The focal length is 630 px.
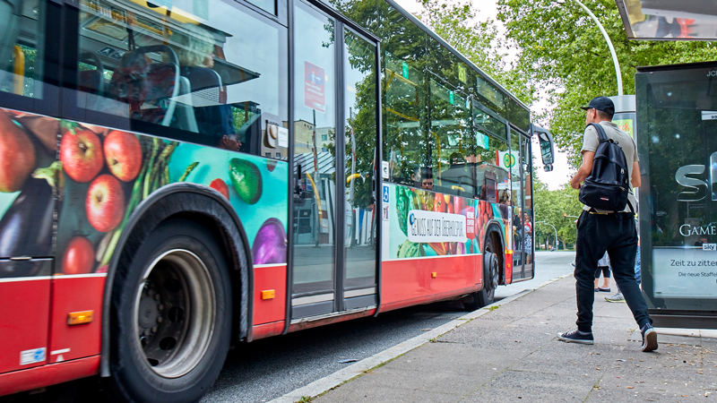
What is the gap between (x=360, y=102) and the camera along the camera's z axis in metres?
5.96

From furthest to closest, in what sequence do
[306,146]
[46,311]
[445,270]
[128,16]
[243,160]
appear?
1. [445,270]
2. [306,146]
3. [243,160]
4. [128,16]
5. [46,311]

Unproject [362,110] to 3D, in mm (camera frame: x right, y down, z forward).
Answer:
(38, -865, 5973)

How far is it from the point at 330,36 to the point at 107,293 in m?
3.19

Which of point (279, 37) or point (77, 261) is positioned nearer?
point (77, 261)

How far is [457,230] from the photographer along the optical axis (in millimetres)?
8164

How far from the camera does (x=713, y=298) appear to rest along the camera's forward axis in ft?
19.5

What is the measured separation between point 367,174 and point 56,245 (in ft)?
11.5

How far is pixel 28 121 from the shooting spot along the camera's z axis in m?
2.71

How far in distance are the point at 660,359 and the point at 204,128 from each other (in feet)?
12.5

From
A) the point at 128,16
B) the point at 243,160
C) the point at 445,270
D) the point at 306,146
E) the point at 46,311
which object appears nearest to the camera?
the point at 46,311

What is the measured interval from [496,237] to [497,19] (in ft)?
65.7

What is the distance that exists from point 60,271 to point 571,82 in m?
28.7

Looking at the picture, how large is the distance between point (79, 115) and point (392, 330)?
513 centimetres

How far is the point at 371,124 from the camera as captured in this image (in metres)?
6.10

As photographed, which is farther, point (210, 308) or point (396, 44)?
point (396, 44)

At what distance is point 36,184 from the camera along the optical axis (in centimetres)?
272

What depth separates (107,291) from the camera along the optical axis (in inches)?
119

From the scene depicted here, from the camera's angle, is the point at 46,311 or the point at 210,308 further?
the point at 210,308

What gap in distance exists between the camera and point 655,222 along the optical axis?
6.29 meters

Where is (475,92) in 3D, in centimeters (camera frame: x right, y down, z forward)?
(172, -160, 921)

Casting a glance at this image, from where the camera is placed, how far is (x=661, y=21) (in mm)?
6020

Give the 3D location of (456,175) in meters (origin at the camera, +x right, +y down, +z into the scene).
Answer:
(1.29, -0.34, 8.28)
